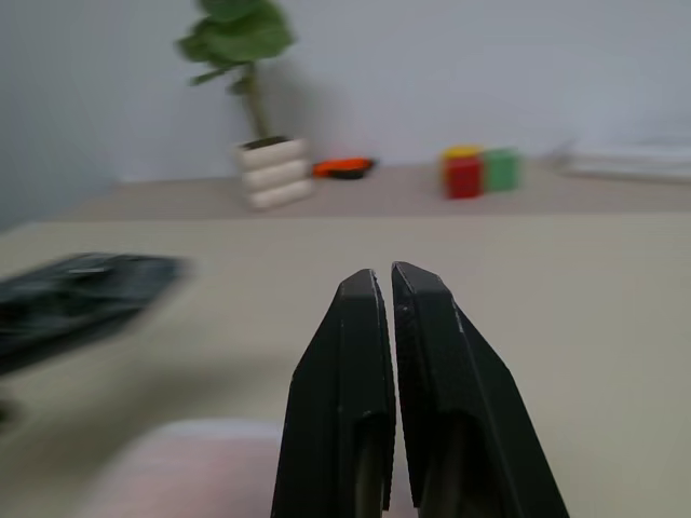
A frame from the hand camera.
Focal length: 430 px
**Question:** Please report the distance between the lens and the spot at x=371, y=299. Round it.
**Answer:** 8 centimetres

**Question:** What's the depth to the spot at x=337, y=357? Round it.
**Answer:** 7 centimetres

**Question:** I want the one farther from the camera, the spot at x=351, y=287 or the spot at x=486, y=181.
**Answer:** the spot at x=486, y=181

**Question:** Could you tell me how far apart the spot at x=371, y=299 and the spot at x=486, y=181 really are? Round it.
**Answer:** 45 centimetres

